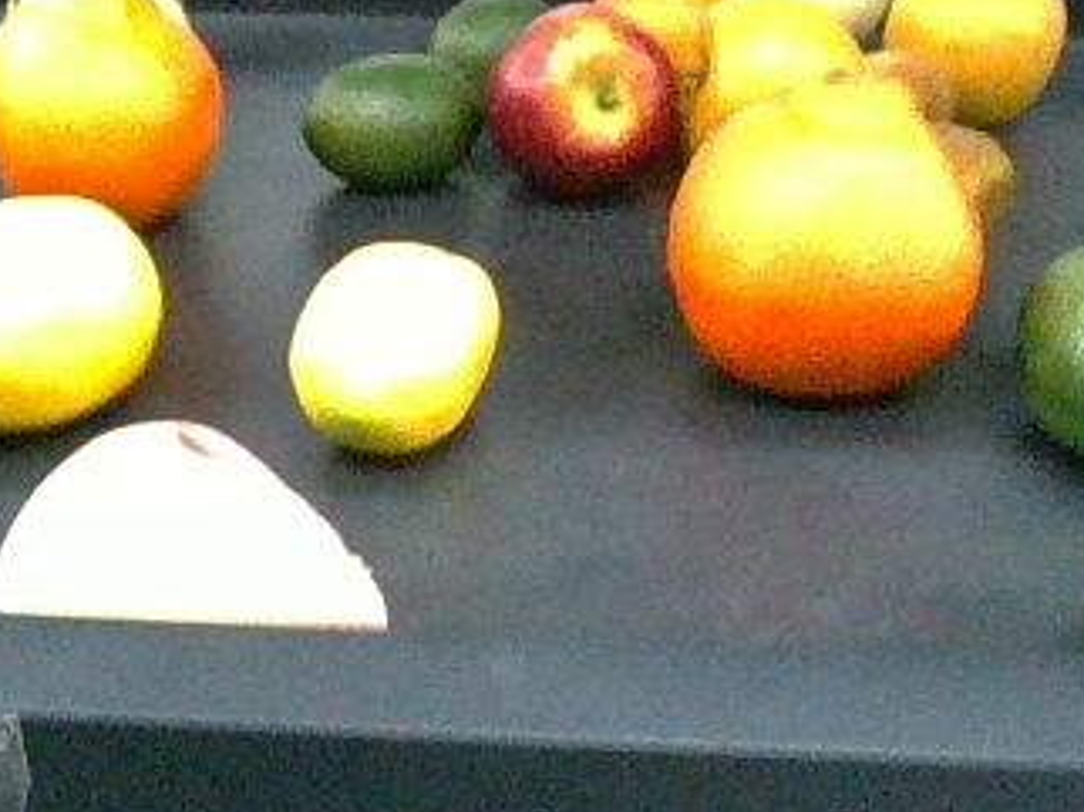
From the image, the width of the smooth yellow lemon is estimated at 2.3 inches.
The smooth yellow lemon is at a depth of 15.1 inches.
